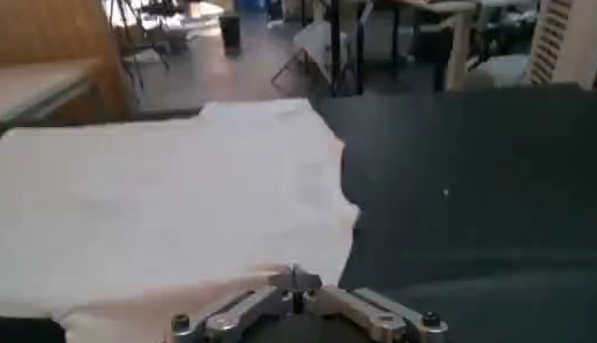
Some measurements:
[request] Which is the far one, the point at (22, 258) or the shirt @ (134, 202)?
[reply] shirt @ (134, 202)
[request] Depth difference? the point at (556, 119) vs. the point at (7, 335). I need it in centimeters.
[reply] 28
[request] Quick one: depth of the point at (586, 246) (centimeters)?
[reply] 35
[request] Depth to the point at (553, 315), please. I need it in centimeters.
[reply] 29
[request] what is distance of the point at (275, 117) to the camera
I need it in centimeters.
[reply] 66
